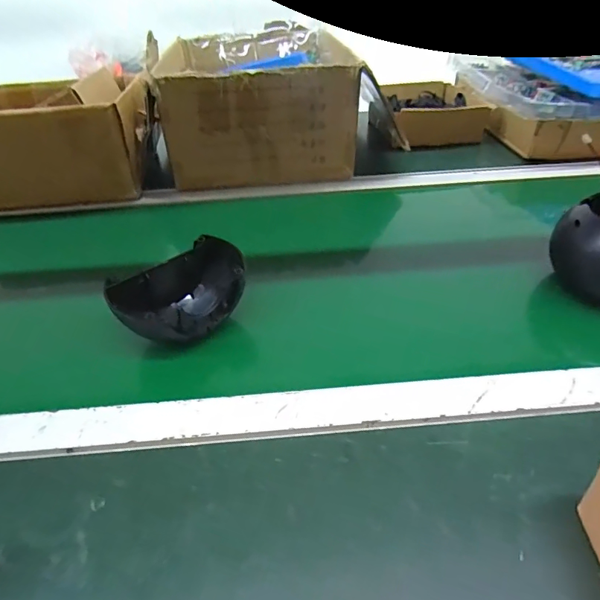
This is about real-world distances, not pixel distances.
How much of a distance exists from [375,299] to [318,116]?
30.1cm

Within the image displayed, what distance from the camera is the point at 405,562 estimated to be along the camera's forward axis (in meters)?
0.29

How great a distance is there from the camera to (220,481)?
33.7cm

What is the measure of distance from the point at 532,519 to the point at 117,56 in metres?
2.02

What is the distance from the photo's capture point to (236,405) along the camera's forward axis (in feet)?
1.28

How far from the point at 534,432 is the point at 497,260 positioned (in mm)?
262

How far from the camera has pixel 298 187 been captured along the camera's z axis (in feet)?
2.51

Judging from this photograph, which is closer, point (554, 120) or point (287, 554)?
point (287, 554)

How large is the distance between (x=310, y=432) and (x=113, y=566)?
16.3 centimetres

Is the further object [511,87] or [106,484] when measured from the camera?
[511,87]

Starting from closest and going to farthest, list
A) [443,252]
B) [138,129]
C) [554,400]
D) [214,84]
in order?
[554,400] < [443,252] < [214,84] < [138,129]

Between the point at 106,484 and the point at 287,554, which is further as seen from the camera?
the point at 106,484

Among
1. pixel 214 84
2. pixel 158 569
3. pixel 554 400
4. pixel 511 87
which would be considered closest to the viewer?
pixel 158 569

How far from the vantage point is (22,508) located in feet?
1.07

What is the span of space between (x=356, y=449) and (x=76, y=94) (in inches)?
24.77

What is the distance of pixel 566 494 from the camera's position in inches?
12.49

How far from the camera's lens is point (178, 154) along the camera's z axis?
2.319 feet

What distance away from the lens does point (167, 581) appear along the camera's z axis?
0.28 meters

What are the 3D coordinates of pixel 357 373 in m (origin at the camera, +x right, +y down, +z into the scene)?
(0.076, 0.097, 0.600)

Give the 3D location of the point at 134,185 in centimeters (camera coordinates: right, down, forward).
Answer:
(-26.3, -18.1, 72.2)

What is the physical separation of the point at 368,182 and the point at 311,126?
0.13 meters

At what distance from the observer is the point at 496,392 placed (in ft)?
1.27

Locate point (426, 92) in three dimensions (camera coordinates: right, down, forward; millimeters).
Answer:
(263, -433, 949)
